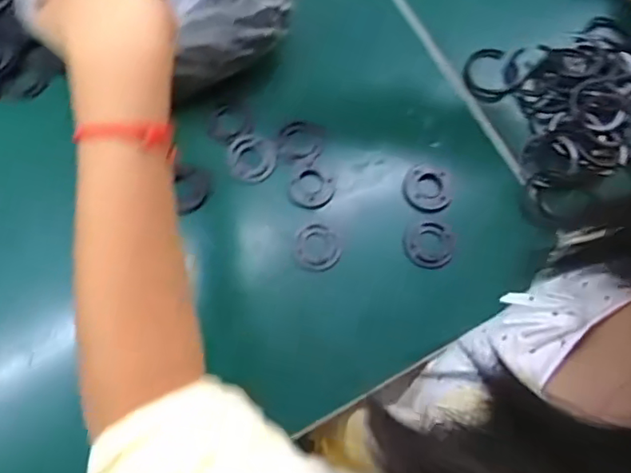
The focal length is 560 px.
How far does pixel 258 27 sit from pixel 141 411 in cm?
32.4

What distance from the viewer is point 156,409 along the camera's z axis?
0.291 metres

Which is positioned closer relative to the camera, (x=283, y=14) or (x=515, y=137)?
(x=283, y=14)

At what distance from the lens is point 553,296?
1.135 ft

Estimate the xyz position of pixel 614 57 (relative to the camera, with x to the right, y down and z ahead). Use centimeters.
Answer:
(28.6, -17.1, 53.6)

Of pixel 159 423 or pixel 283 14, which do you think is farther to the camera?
pixel 283 14

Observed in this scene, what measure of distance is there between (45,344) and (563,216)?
486 mm

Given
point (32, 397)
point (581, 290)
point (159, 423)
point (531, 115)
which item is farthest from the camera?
point (531, 115)

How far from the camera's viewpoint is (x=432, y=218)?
1.644 feet

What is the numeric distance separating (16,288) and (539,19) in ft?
1.910

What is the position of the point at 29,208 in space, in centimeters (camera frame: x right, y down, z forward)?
(-27.5, -2.7, 53.9)

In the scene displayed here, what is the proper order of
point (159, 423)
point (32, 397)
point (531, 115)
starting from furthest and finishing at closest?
point (531, 115), point (32, 397), point (159, 423)

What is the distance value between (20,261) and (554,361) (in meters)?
0.463

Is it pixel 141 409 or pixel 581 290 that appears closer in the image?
pixel 141 409

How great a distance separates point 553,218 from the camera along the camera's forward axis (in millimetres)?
509

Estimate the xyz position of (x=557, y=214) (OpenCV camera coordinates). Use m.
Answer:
(0.220, -0.020, 0.508)

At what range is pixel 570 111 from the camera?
0.527m

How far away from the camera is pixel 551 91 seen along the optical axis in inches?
20.92

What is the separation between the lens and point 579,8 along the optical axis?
1.854ft

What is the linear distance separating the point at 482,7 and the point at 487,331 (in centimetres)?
39.1

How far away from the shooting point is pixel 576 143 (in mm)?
513

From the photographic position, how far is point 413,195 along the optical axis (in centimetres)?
50.5

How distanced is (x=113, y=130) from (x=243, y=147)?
229 millimetres
